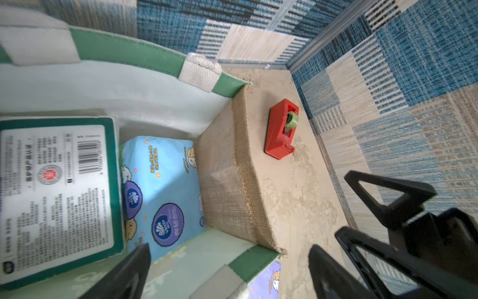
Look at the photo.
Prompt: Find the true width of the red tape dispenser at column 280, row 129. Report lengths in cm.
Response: about 7.7 cm

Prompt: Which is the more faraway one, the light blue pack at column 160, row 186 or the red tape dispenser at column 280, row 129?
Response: the red tape dispenser

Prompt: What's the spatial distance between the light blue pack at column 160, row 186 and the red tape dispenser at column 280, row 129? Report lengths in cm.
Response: about 34.4 cm

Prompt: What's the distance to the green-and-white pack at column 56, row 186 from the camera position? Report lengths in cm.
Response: about 15.2 cm

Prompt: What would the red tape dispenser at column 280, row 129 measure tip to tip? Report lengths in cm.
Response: about 16.7 cm

